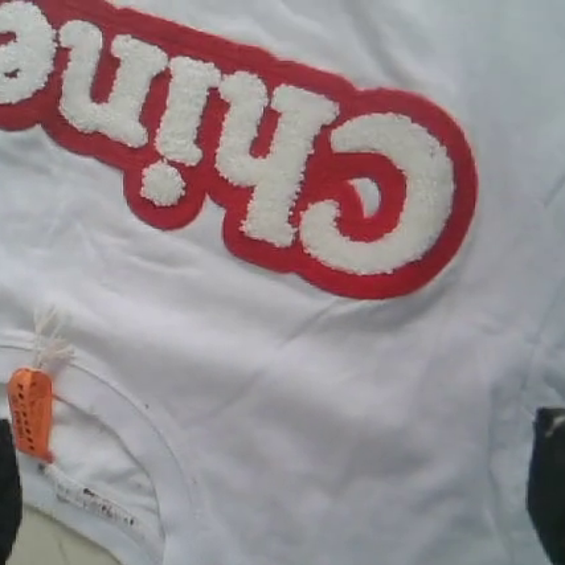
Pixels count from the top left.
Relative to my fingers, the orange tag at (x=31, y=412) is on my left.
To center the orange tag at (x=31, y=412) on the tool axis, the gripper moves 10.9cm left and 8.7cm down.
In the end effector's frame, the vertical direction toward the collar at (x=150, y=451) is down.
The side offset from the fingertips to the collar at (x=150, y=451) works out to 5.6cm left.
